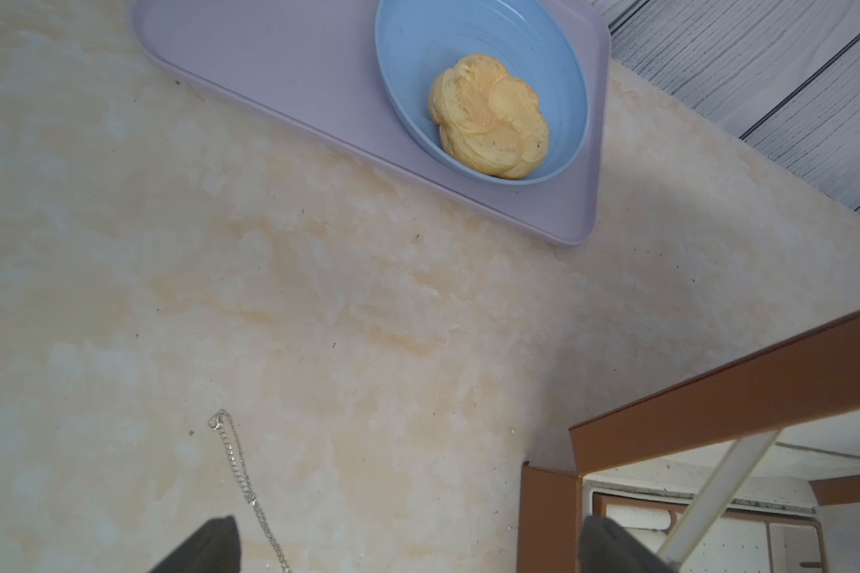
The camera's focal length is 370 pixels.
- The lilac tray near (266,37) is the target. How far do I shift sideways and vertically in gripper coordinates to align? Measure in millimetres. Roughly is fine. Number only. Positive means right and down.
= -96, -138
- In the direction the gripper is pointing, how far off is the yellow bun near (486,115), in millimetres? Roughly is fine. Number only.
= 248
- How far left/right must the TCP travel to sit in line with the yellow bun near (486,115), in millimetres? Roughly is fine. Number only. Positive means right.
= +67
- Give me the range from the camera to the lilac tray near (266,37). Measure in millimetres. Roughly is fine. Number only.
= 271
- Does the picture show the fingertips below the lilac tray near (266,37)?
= yes
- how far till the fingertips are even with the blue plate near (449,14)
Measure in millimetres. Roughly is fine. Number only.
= 337
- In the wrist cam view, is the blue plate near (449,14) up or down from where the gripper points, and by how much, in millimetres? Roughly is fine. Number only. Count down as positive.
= -164
